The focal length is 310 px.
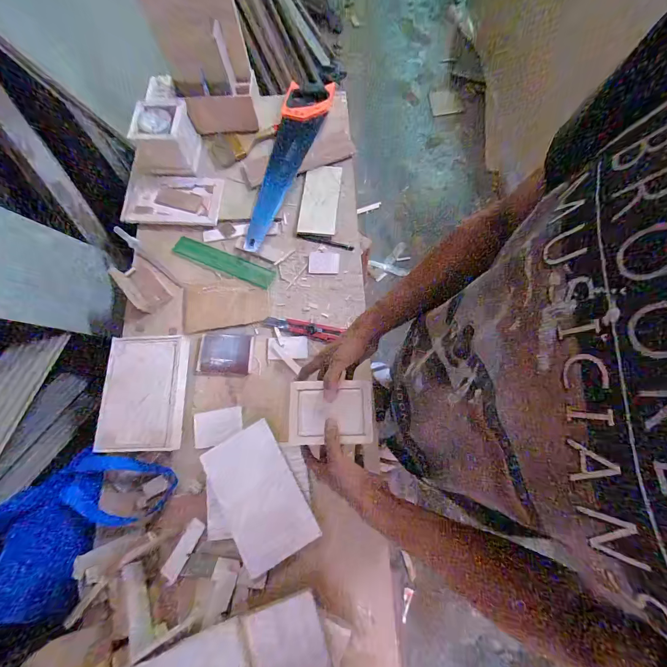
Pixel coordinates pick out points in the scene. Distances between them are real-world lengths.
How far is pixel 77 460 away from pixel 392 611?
0.59 meters

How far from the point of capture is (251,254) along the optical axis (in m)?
0.71

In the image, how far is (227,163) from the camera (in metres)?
0.78

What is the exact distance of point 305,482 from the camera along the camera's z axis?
0.57 m

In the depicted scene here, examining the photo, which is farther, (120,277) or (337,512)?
(120,277)

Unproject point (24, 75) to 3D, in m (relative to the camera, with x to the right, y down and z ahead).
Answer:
(-0.664, -0.555, 0.668)

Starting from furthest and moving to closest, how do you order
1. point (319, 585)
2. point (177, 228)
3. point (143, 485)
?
point (177, 228)
point (143, 485)
point (319, 585)

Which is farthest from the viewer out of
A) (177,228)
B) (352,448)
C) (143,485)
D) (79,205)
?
(79,205)

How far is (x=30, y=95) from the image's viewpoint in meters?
0.70

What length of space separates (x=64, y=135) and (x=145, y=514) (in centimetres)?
90.8

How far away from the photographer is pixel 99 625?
0.51 metres

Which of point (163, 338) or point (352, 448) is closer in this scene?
point (352, 448)

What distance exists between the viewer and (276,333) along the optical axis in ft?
2.15

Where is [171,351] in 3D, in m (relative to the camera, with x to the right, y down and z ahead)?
(-0.316, 0.034, 0.604)

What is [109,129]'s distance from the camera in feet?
2.57

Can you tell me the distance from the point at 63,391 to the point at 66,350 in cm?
9.7

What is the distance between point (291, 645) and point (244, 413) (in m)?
0.36

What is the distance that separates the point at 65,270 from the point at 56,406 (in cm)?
31.5

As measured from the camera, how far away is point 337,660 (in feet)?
1.57

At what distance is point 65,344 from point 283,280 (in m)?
0.54

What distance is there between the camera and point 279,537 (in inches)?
21.14

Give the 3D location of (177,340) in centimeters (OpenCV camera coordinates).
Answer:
(-30.7, 1.3, 61.0)

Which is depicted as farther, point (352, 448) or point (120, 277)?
point (120, 277)
